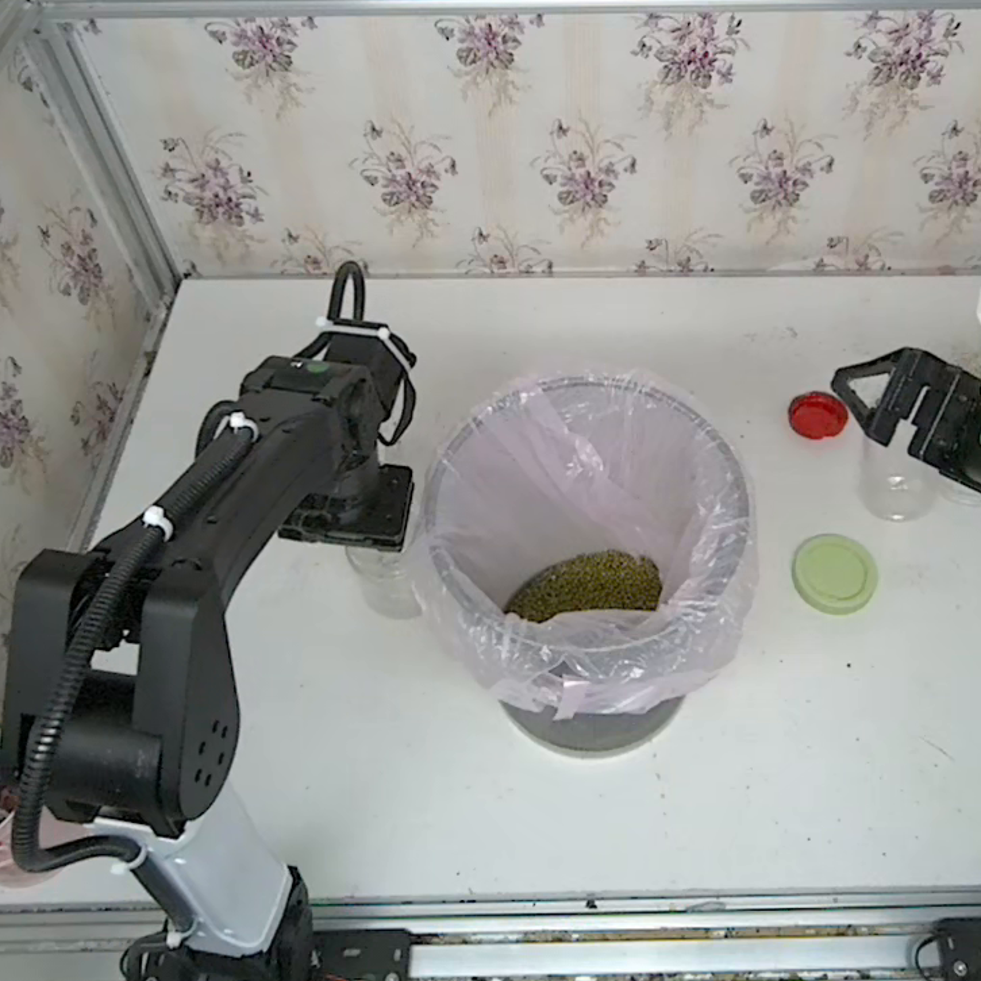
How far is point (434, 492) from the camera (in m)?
0.73
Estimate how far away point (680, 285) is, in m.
1.27
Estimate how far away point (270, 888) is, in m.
0.64
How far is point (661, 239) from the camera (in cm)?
124.8
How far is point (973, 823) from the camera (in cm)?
82.7
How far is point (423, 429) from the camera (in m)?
0.76
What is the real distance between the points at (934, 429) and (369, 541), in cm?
45.1
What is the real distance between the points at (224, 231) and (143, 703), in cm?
85.6
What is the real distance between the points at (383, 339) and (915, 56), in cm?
67.1
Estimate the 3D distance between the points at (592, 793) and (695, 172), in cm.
68.8
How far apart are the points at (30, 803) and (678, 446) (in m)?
0.49
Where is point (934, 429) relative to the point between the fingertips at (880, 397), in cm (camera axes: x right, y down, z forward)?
0.5, 1.7, -10.8
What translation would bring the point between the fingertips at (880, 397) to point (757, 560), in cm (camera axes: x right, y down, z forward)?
-9.8, 11.4, -4.0
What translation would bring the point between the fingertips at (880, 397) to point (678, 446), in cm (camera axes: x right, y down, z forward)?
-14.8, 3.9, 3.6
